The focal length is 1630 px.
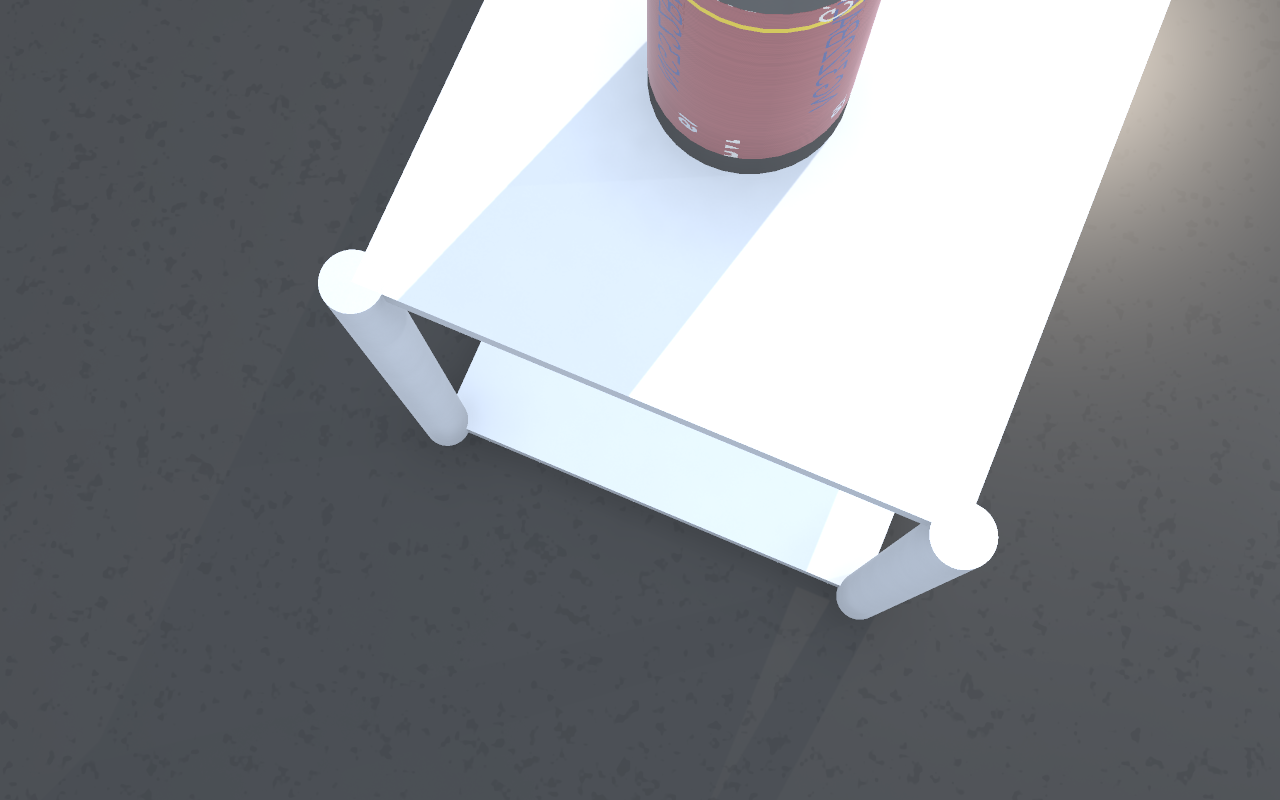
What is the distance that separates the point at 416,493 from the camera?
0.78 m

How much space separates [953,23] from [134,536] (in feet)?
1.50

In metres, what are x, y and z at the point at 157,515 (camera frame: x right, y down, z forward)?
(-0.230, 0.055, 0.778)

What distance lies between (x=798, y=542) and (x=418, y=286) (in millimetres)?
295

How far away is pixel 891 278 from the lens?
1.738 ft

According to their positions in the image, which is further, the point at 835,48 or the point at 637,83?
the point at 637,83

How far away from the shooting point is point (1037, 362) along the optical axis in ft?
2.59

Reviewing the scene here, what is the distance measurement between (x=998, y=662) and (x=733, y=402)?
11.91 inches

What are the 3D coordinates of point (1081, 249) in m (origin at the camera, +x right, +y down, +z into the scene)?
(0.217, -0.074, 0.801)

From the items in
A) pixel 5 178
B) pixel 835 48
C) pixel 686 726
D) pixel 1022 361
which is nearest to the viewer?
pixel 835 48

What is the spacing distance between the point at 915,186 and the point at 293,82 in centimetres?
39.8

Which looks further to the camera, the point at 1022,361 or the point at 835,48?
the point at 1022,361

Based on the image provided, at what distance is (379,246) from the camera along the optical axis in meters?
0.53

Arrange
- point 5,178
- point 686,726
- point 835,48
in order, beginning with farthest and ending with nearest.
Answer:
point 5,178 → point 686,726 → point 835,48

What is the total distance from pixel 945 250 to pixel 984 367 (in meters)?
0.04

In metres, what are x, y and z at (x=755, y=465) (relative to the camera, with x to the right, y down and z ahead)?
(0.055, 0.031, 0.771)

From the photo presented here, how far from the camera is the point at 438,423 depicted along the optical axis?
2.384 feet

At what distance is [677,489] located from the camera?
76.9cm

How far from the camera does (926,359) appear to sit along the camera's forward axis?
1.721ft

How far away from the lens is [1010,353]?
0.53 m

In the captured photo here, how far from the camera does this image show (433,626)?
0.77 metres

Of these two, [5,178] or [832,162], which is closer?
[832,162]

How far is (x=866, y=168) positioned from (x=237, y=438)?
1.238ft
